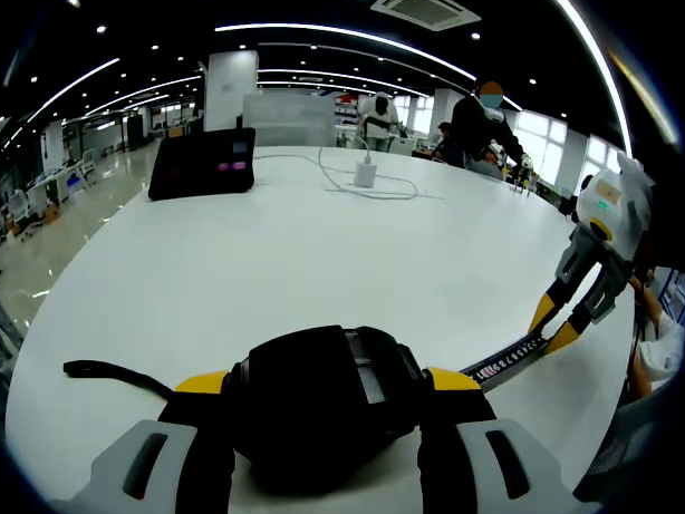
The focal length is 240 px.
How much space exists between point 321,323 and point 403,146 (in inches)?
137.74

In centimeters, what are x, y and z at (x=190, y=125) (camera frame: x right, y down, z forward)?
(-339.0, -301.8, 389.5)

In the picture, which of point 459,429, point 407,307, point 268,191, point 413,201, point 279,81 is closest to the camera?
point 459,429

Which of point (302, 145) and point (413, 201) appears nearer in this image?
point (413, 201)

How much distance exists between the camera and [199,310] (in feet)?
0.59

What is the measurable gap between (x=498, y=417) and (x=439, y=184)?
0.72 metres

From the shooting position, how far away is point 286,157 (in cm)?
74.0

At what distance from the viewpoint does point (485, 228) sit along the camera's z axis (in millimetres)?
453

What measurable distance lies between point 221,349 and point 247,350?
0.069 feet

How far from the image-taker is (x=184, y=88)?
11.371 ft

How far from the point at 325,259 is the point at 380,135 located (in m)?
2.69

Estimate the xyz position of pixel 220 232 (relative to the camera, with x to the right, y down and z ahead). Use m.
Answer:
(-0.168, -0.035, 0.294)

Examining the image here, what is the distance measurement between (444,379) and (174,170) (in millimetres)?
545

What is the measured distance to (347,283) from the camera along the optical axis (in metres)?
0.24

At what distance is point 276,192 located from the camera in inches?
17.44

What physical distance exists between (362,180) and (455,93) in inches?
266.43

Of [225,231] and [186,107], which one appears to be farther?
[186,107]

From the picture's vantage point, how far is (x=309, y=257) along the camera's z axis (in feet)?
0.90

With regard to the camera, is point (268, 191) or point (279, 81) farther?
point (279, 81)

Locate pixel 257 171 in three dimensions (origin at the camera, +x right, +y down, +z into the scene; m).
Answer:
(-0.227, -0.233, 0.576)

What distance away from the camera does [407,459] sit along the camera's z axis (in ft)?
0.34

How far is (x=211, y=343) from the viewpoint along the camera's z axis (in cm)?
15.7

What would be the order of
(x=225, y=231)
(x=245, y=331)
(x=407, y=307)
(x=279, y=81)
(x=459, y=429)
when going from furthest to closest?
(x=279, y=81)
(x=225, y=231)
(x=407, y=307)
(x=245, y=331)
(x=459, y=429)
